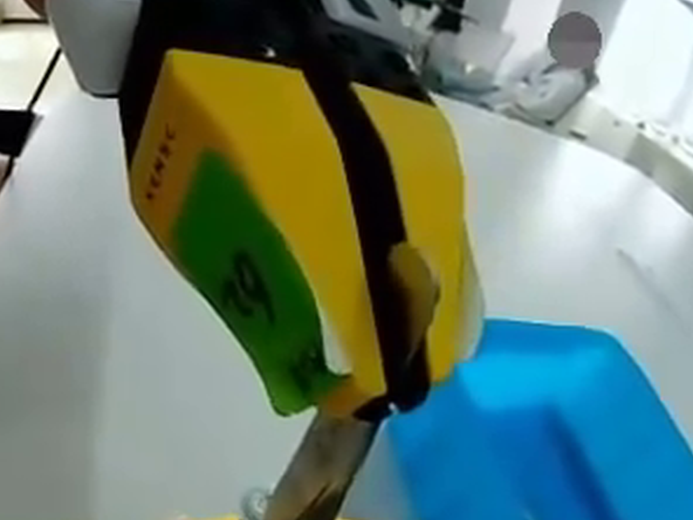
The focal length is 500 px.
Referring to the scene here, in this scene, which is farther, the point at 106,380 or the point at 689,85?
the point at 689,85

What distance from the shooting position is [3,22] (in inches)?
129.68

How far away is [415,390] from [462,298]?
0.01 metres

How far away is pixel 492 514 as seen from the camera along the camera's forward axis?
12.8 centimetres

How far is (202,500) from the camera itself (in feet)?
0.47

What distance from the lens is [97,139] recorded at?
0.33 m

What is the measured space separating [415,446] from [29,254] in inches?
7.89

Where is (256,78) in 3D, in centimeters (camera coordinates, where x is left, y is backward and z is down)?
(1.1, -6.2, -2.4)

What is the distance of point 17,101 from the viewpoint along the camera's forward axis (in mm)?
2012

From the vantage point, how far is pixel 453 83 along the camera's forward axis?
7.156 feet

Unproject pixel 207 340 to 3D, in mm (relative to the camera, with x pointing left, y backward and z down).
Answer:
(60, -205, 34)

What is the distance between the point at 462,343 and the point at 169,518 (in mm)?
121

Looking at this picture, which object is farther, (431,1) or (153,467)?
(431,1)

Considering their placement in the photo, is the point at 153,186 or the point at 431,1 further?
the point at 431,1

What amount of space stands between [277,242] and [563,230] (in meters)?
0.48

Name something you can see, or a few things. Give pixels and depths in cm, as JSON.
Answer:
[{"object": "tweezers", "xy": [333, 460], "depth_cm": 7.3}]

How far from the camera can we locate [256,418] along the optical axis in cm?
17.9

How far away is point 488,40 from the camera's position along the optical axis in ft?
10.27
